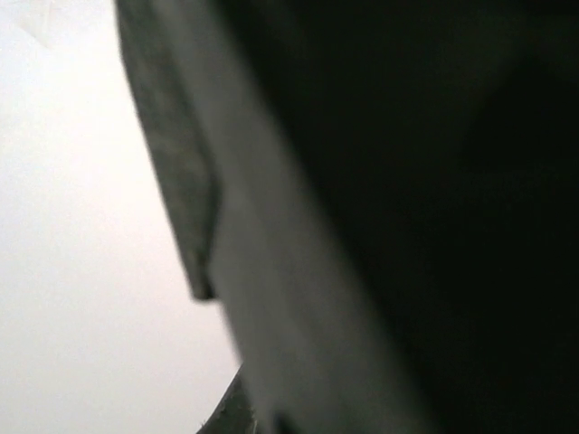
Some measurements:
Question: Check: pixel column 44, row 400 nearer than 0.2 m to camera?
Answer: No.

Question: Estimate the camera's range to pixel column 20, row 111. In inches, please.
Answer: 14.5 in.

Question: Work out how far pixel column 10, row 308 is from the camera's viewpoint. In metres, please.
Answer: The depth is 0.382 m.

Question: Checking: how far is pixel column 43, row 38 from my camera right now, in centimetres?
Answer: 36.0 cm, roughly.

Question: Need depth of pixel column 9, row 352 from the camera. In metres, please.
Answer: Pixel column 9, row 352 sits about 0.384 m away.

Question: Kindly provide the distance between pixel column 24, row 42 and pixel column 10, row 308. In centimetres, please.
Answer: Somewhere around 25.6 cm.

